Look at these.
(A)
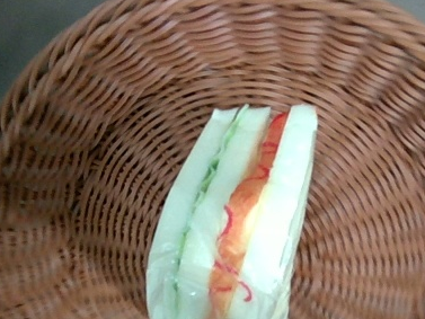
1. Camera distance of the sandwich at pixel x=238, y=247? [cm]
13.6 centimetres
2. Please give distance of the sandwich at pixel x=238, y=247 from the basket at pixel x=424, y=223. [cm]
15.2 centimetres
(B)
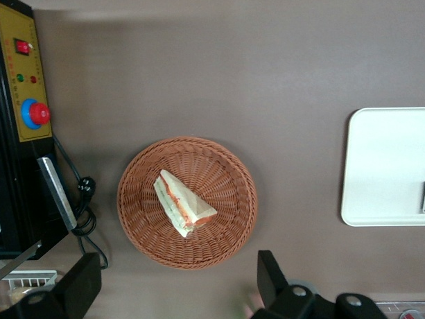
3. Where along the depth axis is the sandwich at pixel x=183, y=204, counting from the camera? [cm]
51.0 centimetres
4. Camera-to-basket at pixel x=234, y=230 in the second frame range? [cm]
59.3 centimetres
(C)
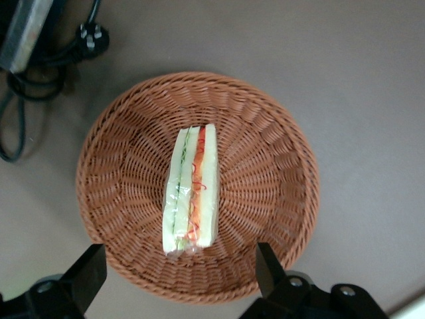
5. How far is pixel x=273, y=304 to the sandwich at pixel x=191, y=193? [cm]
18.6 centimetres
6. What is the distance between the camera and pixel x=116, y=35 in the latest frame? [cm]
32.5 centimetres
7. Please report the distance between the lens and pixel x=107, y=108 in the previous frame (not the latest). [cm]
57.7 centimetres
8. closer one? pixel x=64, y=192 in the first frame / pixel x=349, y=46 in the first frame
pixel x=349, y=46 in the first frame
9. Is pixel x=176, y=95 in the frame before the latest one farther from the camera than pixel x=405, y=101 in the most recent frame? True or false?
true
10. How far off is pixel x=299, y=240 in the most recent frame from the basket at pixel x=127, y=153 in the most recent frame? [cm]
24.6 centimetres
